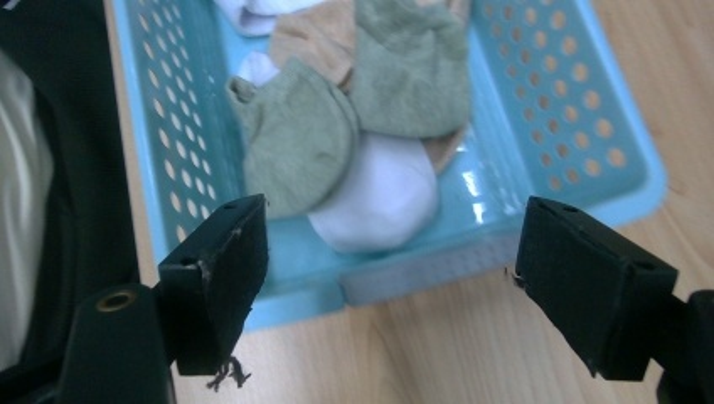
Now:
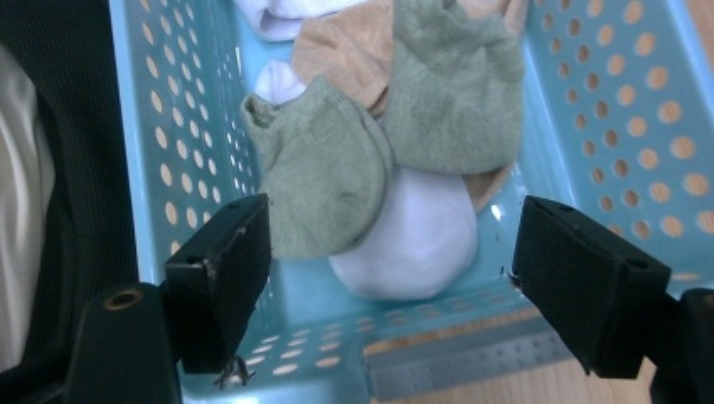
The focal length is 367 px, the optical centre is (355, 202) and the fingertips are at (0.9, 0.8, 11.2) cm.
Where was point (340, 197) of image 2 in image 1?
[315, 159]
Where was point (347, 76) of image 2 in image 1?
[318, 61]
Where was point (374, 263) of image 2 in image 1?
[348, 218]
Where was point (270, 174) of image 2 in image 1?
[253, 145]
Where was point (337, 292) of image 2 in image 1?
[317, 247]
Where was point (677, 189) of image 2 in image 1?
[592, 135]
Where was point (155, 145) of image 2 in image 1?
[154, 113]
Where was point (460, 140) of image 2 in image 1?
[416, 108]
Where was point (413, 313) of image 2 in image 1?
[386, 261]
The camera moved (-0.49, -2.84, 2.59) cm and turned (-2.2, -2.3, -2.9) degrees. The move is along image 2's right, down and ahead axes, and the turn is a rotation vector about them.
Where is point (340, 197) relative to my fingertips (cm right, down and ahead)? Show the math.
In image 1: (315, 159)
Lens distortion: small
Corrected for the turn = (315, 159) rotated by (2.2, 2.3, 2.9) degrees = (332, 143)
Shift in y = 143 - 197 = -54 px
Pixels from centre = 143 - 202 = -59 px
Depth = (focal length * move down - pixels from centre * move ahead) / shift = (367 * (-2.84) - (-59) * 2.59) / (-54) = (-1042.28 - (-152.81)) / (-54) = -889.47 / (-54) = 16.5 cm
Right of the camera = (x - centre x) * depth / focal length = (340 - 355) * 16.5 / 367 = -0.7 cm
Down from the camera = (y - centre y) * depth / focal length = (197 - 202) * 16.5 / 367 = -0.2 cm
From the fingertips = (right, down, depth) - fingertips = (-0.7, -0.2, 16.5) - (0.9, 0.8, 11.2) = (-1.6, -1.0, 5.3) cm
Is that point where the fingertips would close? no
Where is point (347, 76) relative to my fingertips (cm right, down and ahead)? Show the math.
In image 1: (318, 61)
Lens distortion: small
Corrected for the turn = (318, 61) rotated by (2.2, 2.3, 2.9) degrees = (340, 44)
Shift in y = 44 - 76 = -32 px
Pixels from centre = 44 - 202 = -158 px
Depth = (focal length * move down - pixels from centre * move ahead) / shift = (367 * (-2.84) - (-158) * 2.59) / (-32) = (-1042.28 - (-409.22)) / (-32) = -633.06 / (-32) = 19.8 cm
Right of the camera = (x - centre x) * depth / focal length = (347 - 355) * 19.8 / 367 = -0.4 cm
Down from the camera = (y - centre y) * depth / focal length = (76 - 202) * 19.8 / 367 = -6.8 cm
From the fingertips = (right, down, depth) - fingertips = (-0.4, -6.8, 19.8) - (0.9, 0.8, 11.2) = (-1.3, -7.6, 8.6) cm
Is that point where the fingertips would close? no
